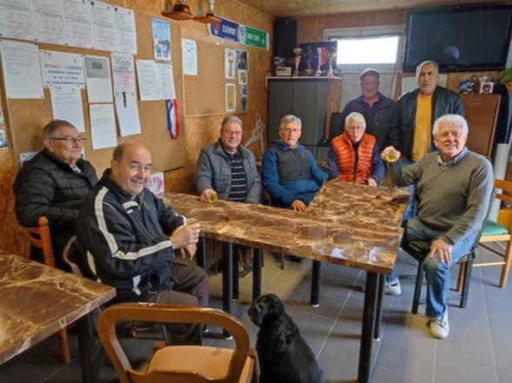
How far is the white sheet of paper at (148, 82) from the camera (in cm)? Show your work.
Edge pixels: (145, 59), (149, 100)
Physical size ≈ 34.2 cm
Size in the image = sqrt((149 - 145)^2 + (100 - 59)^2) = 41 px
Focal length ≈ 360 px
Depth = focal length * physical size / size in the image = 360 * 34.2 / 41 = 300.3 cm
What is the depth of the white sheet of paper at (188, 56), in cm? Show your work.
Edge pixels: (189, 39), (190, 75)
Physical size ≈ 34.6 cm
Size in the image = sqrt((190 - 189)^2 + (75 - 39)^2) = 36 px
Depth = focal length * physical size / size in the image = 360 * 34.6 / 36 = 346.0 cm
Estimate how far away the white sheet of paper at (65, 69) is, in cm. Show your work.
Edge pixels: (41, 69), (84, 69)
Physical size ≈ 28.1 cm
Size in the image = 84 - 41 = 43 px
Depth = focal length * physical size / size in the image = 360 * 28.1 / 43 = 235.3 cm
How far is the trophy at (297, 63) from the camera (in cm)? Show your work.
Edge pixels: (297, 47), (297, 76)
Physical size ≈ 37.5 cm
Size in the image = 76 - 47 = 29 px
Depth = focal length * physical size / size in the image = 360 * 37.5 / 29 = 465.5 cm
